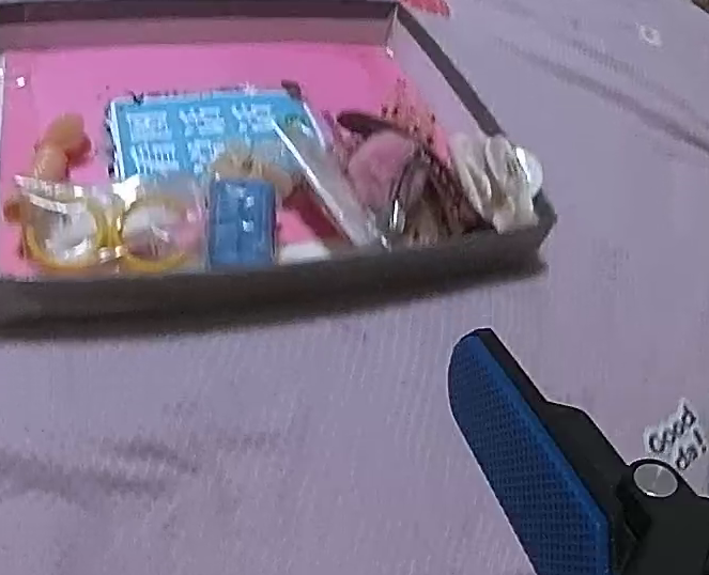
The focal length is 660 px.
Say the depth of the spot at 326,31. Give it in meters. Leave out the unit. 0.459
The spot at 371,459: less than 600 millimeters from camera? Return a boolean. true
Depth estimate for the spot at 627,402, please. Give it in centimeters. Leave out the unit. 33.1
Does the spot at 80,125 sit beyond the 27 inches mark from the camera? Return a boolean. false
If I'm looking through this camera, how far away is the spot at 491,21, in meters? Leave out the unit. 0.551
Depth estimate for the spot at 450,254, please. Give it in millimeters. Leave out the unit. 330
